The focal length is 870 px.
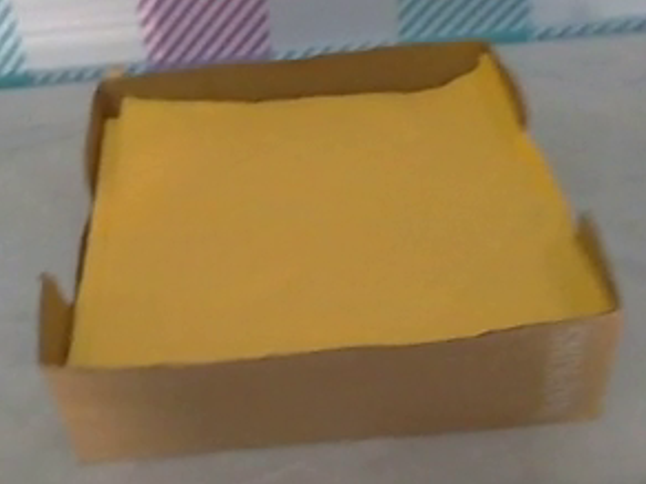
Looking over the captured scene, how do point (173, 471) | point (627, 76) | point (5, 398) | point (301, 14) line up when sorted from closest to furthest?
point (173, 471) → point (5, 398) → point (627, 76) → point (301, 14)

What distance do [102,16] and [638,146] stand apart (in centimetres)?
35.3

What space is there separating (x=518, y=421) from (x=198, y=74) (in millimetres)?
245

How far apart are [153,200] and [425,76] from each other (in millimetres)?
162

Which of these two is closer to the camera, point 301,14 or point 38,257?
point 38,257

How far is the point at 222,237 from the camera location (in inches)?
15.39

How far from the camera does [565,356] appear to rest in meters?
0.317

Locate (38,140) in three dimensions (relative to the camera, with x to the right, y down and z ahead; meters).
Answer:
(-0.177, -0.063, 0.527)

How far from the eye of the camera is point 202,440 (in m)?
0.330

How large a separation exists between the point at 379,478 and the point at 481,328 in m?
0.068

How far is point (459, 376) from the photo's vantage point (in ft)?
1.041

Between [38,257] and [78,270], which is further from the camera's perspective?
[38,257]

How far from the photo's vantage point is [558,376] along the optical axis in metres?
0.323

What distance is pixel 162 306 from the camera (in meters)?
0.360

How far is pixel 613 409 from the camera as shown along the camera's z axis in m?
0.346

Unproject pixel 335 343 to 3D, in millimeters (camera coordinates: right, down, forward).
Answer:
(4, 40, 339)

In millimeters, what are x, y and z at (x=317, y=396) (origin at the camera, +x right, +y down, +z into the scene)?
(-2, 56, 317)

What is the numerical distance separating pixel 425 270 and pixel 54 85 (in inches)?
14.69

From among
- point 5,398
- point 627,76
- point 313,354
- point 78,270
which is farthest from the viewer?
point 627,76

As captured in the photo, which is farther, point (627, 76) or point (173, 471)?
point (627, 76)

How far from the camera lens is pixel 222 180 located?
42.1 cm

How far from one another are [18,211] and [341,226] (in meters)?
0.194

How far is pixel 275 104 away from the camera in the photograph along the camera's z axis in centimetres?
46.8
